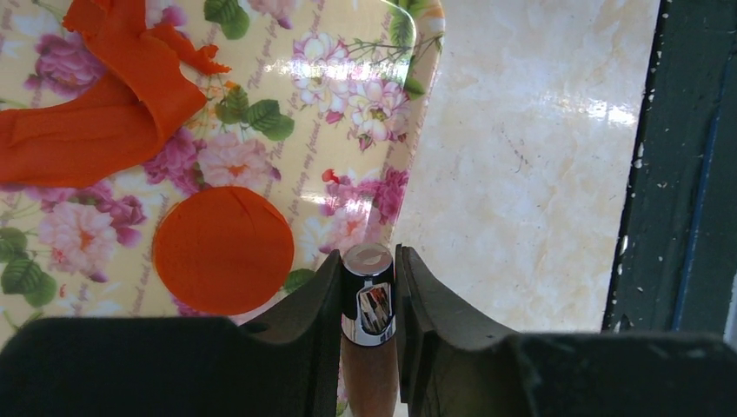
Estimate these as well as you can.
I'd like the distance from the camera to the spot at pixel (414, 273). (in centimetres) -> 11.5 centimetres
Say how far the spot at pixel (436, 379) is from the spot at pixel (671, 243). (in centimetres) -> 30.2 centimetres
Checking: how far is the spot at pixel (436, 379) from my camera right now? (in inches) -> 2.5 inches
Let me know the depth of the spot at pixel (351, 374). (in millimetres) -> 150 millimetres
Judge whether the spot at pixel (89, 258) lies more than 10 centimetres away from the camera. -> yes
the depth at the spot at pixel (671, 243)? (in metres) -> 0.279 metres
